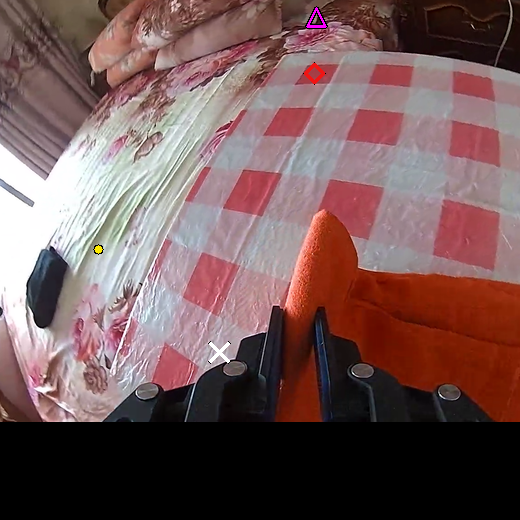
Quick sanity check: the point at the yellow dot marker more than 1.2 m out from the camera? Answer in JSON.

{"result": false}

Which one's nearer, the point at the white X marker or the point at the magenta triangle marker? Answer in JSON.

{"result": "point at the white X marker"}

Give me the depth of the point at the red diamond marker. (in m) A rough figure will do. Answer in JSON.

{"result_m": 0.39}

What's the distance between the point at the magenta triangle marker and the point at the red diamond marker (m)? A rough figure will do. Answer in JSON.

{"result_m": 0.64}

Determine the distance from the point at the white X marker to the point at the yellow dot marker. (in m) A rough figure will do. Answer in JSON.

{"result_m": 0.58}

